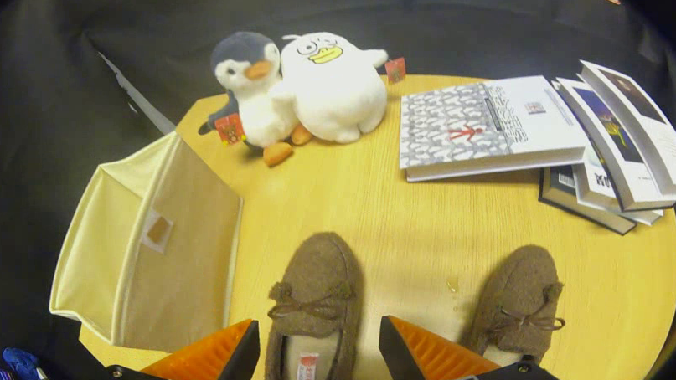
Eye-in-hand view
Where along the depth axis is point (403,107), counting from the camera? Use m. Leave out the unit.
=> 0.421
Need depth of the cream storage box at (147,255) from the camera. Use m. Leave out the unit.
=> 0.208
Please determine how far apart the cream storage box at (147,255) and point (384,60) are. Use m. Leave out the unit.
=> 0.447
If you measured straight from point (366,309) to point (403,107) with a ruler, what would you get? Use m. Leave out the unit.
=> 0.345
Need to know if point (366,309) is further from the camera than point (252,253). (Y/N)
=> N
